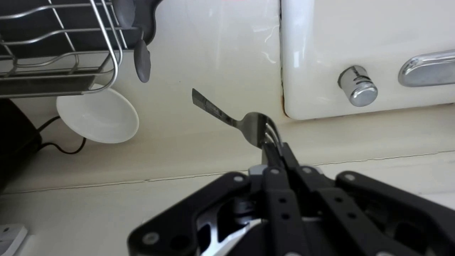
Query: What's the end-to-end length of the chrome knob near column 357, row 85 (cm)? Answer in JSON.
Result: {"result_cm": 6.5}
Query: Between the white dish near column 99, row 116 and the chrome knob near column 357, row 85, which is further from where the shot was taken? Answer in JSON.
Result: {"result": "white dish"}
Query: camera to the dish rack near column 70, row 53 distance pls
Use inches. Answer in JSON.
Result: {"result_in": 14.3}
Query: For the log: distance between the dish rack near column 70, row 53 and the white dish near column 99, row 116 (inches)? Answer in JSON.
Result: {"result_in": 5.8}
